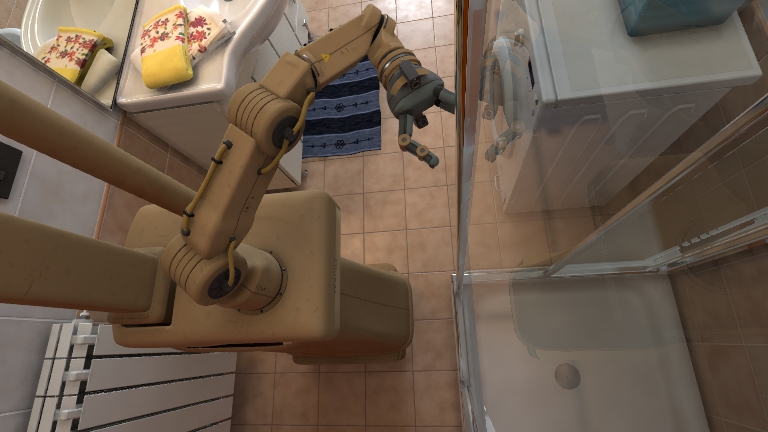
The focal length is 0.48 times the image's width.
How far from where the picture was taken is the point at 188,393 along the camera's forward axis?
1.217 metres

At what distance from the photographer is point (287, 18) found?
179.2cm

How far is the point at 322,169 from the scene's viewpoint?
191.1 centimetres

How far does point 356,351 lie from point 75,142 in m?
0.938

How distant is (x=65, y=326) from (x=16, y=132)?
691 mm

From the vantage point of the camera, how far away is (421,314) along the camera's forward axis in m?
1.606

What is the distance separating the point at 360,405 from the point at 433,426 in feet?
0.982

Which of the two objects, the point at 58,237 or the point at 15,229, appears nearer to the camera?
the point at 15,229

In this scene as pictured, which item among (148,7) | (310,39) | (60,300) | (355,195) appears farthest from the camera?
(310,39)

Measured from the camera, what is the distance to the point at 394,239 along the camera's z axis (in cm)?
173.0

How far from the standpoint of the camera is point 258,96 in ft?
1.499

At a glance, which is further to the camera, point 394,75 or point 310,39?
point 310,39

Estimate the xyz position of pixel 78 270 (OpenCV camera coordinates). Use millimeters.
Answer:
(-437, 78, 542)

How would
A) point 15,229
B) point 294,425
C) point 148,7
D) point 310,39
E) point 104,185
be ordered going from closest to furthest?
1. point 15,229
2. point 104,185
3. point 148,7
4. point 294,425
5. point 310,39

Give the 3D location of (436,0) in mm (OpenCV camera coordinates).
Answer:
(293, -1202, 2115)

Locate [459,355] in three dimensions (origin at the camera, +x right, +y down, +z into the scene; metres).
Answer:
(0.280, 0.518, 1.408)

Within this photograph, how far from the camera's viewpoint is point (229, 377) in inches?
56.71

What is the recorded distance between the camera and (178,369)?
3.878ft

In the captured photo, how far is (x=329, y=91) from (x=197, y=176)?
856 millimetres

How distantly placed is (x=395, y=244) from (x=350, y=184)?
382mm

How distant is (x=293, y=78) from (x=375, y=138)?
1.458m

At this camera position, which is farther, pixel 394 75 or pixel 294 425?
pixel 294 425

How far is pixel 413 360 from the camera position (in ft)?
5.104
